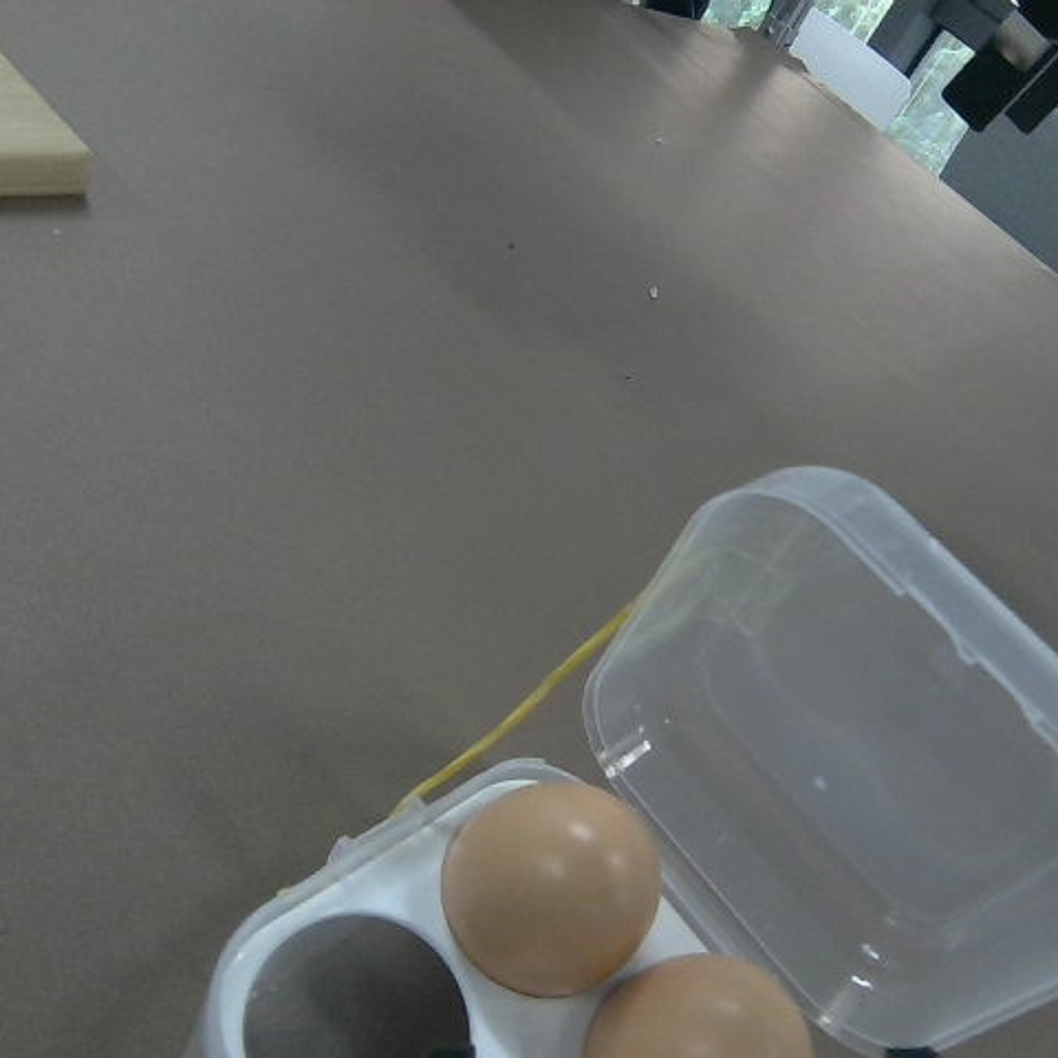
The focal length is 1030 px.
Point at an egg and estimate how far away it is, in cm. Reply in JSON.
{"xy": [552, 876], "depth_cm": 19.4}
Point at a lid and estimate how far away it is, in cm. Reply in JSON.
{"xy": [909, 816], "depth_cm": 21.5}
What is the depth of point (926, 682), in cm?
19.4
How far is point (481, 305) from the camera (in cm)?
44.6
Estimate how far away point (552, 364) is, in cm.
44.1
